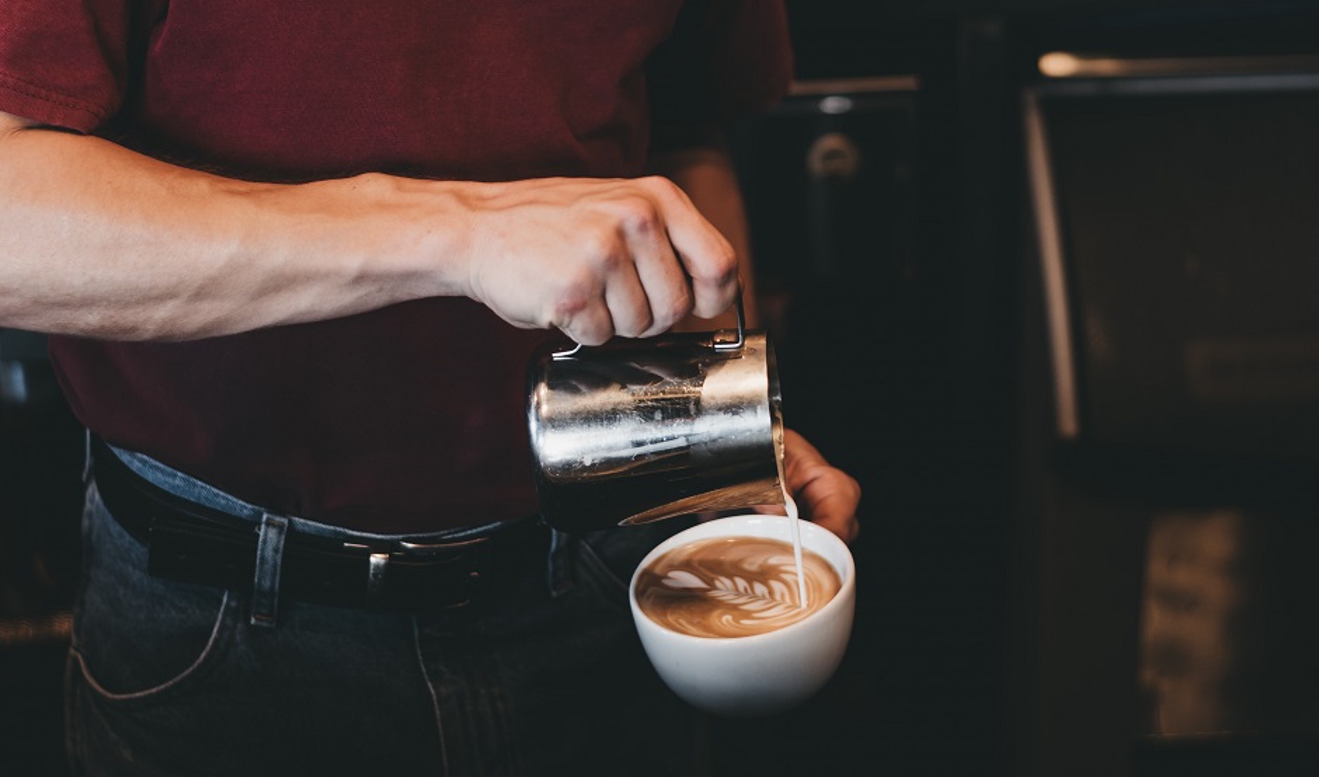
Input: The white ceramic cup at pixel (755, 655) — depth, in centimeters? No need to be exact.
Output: about 69 cm
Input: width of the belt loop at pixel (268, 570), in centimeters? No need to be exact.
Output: about 1 cm
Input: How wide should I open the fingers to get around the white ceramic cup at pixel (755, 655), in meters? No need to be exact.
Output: about 0.10 m
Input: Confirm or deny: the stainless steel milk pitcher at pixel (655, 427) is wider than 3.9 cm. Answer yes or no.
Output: yes
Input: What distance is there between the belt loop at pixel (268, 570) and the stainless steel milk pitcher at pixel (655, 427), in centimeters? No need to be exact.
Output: about 22 cm
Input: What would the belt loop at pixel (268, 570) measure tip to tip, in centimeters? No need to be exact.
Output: about 6 cm
